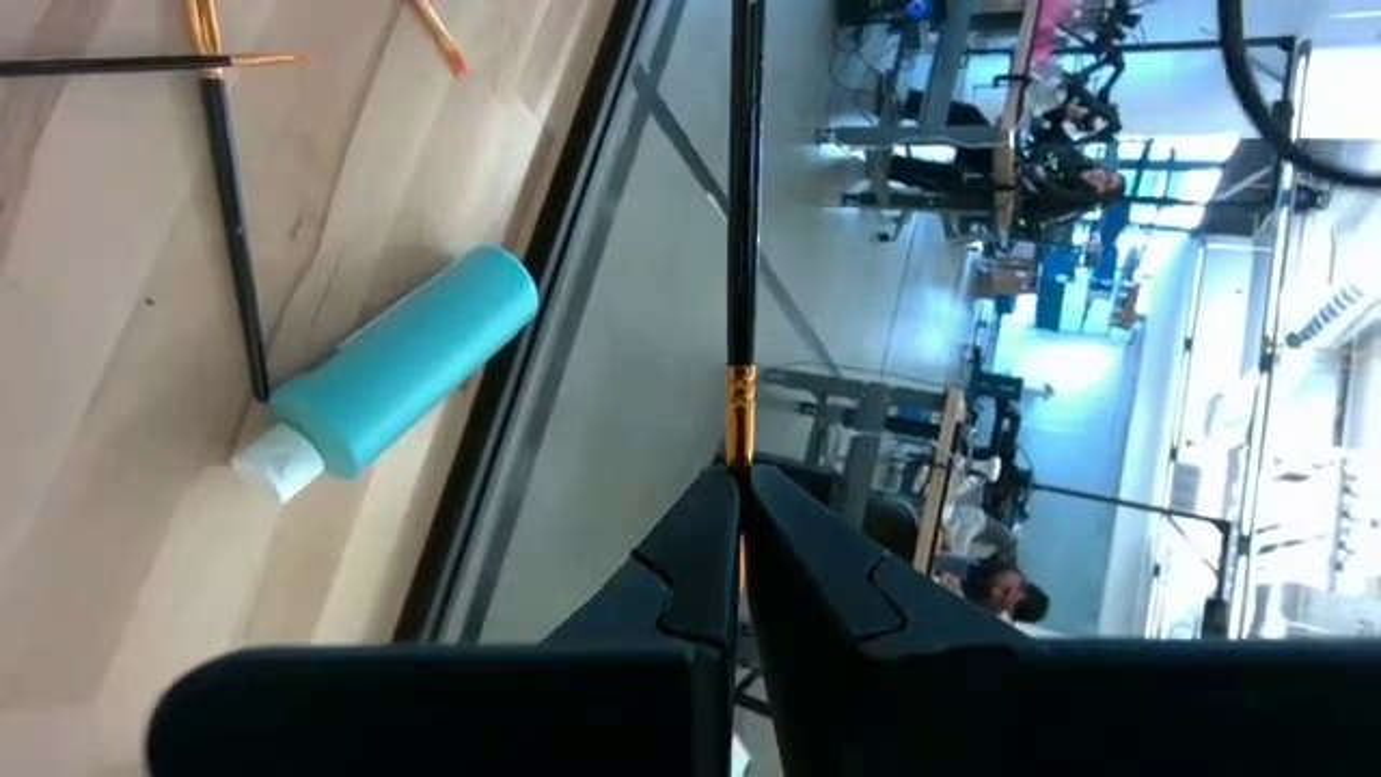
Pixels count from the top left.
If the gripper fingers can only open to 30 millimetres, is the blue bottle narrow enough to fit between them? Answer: No.
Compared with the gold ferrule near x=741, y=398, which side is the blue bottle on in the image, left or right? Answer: left
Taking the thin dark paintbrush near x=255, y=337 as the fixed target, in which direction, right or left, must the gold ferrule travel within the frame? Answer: left
